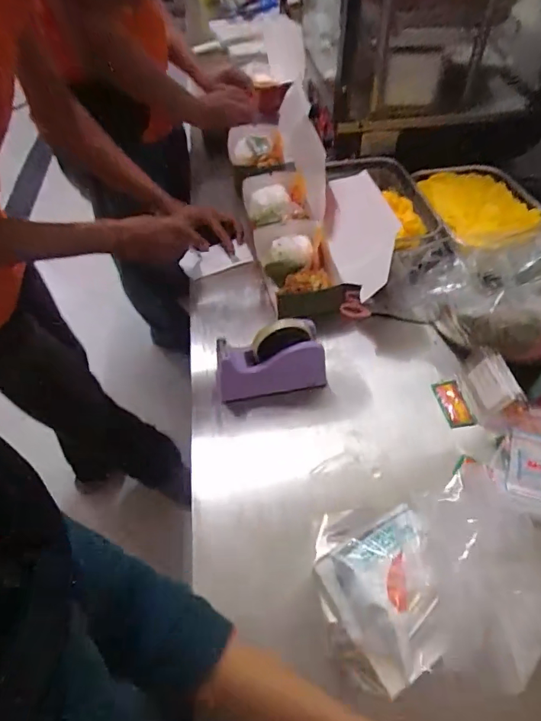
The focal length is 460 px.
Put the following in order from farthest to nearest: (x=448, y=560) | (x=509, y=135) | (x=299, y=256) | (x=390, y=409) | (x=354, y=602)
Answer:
(x=509, y=135) → (x=299, y=256) → (x=390, y=409) → (x=448, y=560) → (x=354, y=602)

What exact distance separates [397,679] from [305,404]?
38.7 centimetres

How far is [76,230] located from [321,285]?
1.352 feet

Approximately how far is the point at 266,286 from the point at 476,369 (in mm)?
383

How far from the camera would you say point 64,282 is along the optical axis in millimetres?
1889

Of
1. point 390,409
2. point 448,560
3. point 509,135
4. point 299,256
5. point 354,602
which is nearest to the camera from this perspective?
point 354,602

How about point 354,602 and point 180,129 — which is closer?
point 354,602

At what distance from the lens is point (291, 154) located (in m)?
1.10

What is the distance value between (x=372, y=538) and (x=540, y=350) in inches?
15.88

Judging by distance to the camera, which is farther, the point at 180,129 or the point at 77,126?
the point at 180,129

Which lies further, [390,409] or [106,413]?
[106,413]

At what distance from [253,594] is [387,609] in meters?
0.38

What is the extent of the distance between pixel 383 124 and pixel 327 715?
1.01 m

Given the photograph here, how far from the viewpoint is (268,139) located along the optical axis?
109.2 centimetres

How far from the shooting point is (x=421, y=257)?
75.3 cm

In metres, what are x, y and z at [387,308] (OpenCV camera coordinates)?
(0.195, -0.086, 0.759)

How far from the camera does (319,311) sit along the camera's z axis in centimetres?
78.9

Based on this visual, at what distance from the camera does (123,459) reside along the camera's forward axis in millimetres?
1290

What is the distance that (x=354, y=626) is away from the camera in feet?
1.22

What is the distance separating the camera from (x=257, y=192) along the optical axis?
3.135 ft

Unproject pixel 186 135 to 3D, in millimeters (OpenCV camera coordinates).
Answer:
(-222, -594, 1209)

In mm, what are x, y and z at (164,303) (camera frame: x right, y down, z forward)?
(-374, -200, 1615)

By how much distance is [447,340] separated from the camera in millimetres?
737
